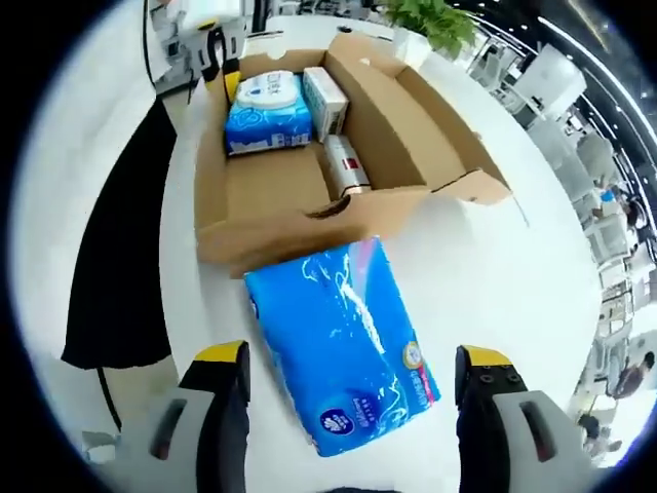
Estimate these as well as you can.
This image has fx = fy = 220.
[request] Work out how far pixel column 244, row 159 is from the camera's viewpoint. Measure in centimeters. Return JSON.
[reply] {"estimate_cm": 22.4}
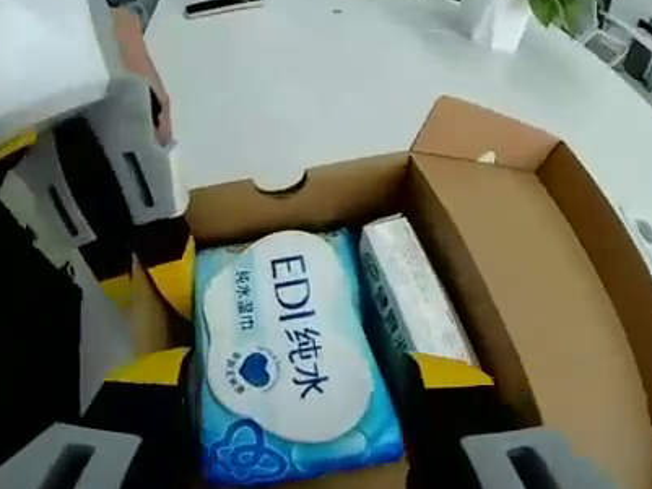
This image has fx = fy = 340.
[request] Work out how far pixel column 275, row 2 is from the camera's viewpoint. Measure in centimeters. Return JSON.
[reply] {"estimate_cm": 57.3}
